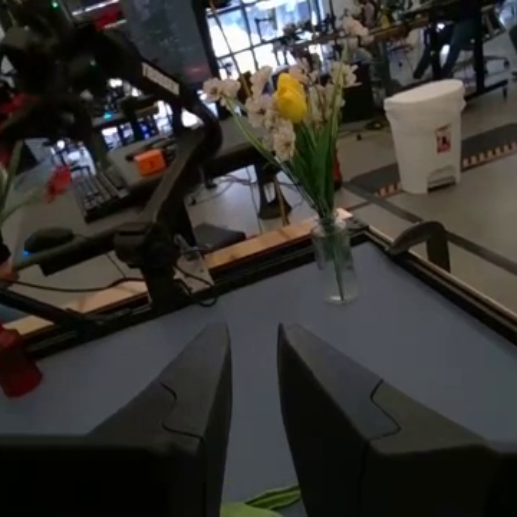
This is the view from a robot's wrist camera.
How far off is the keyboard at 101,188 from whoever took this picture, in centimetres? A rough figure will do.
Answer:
127 cm.
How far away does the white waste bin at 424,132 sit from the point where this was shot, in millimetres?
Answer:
2846 mm.
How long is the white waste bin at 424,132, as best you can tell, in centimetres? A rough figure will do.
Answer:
65 cm.
